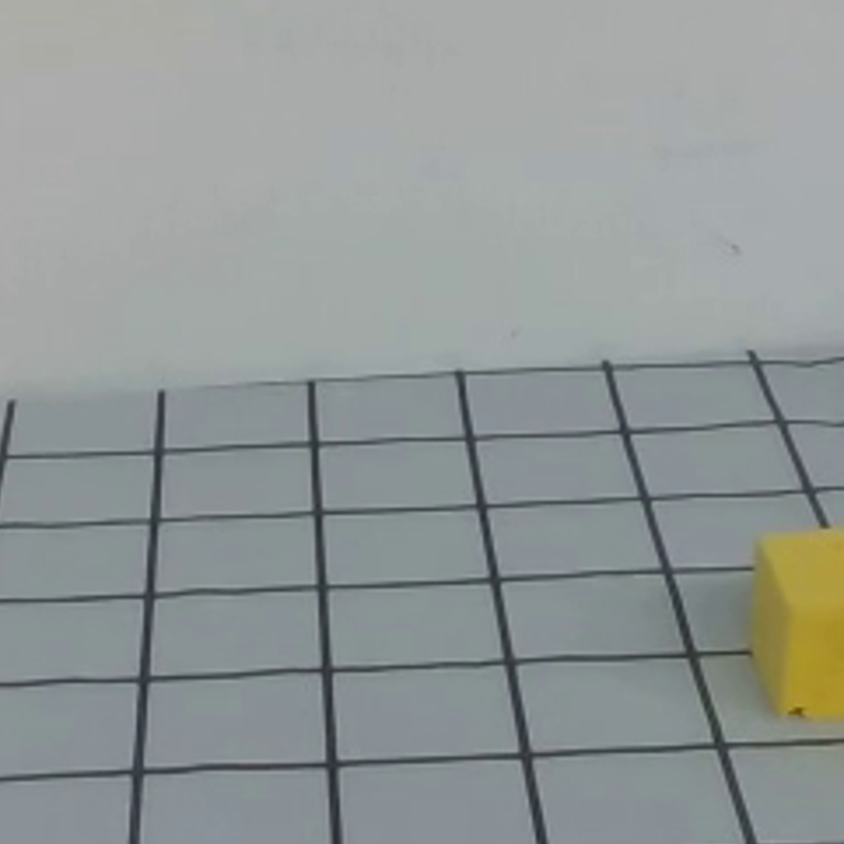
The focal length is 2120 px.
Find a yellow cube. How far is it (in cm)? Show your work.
Pixel: (838, 604)
Edges: (840, 530), (840, 716)
Size in the image = 716 - 530 = 186 px
Actual size: about 4.4 cm
Depth = focal length * actual size / size in the image = 2120 * 4.4 / 186 = 50.2 cm
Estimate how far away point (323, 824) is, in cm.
48.5
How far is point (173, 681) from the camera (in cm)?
53.2
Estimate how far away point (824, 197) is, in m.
0.64
